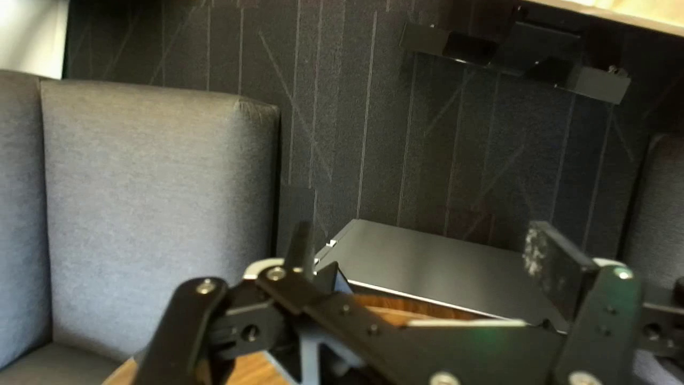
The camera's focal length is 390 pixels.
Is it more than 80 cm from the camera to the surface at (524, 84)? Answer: Yep.
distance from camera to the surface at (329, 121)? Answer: Approximately 140 cm.
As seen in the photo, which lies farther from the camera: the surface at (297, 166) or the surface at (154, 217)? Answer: The surface at (297, 166).
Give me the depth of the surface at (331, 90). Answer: Approximately 138 cm.
